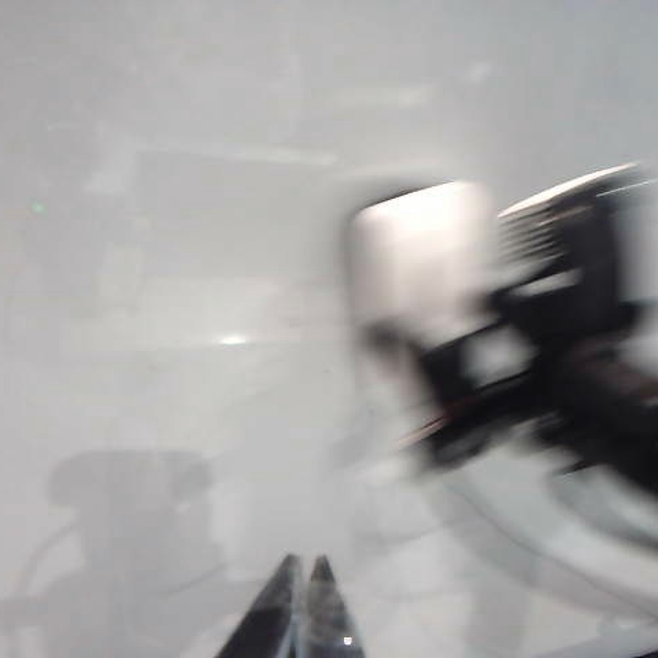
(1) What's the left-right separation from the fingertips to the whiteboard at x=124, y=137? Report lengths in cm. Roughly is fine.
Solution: Left 16 cm.
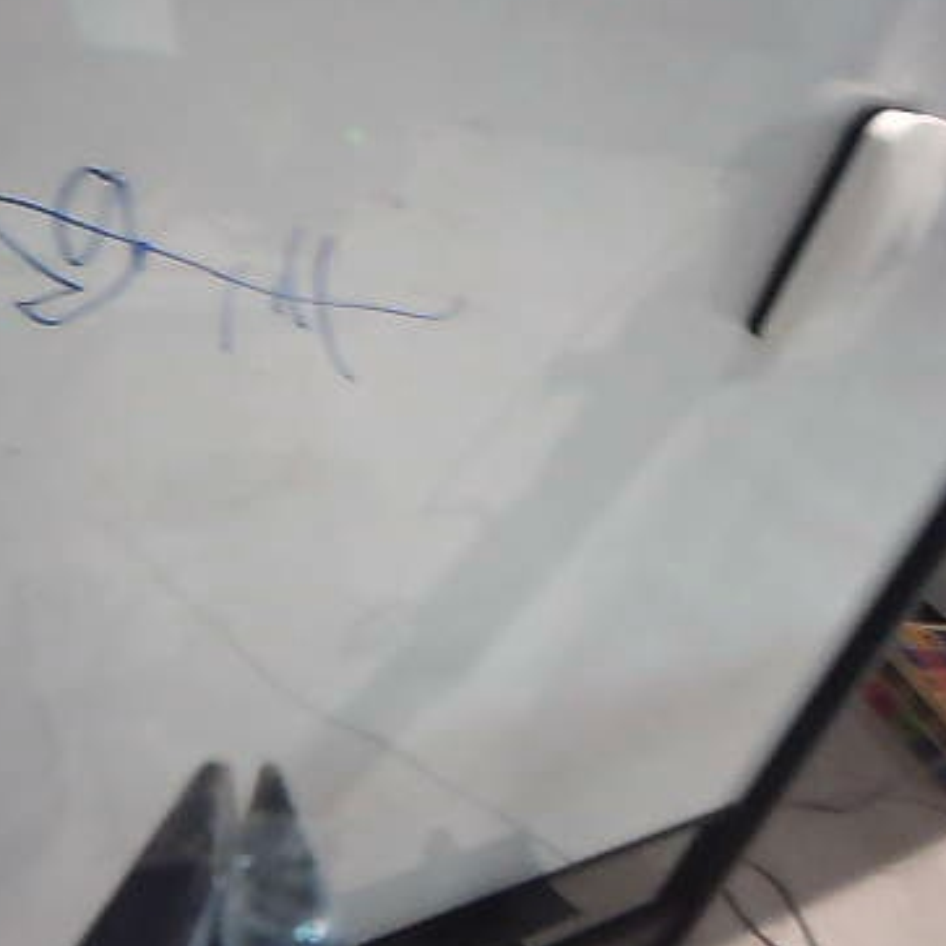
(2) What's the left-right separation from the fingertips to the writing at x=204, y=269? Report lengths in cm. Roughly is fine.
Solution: Left 4 cm.
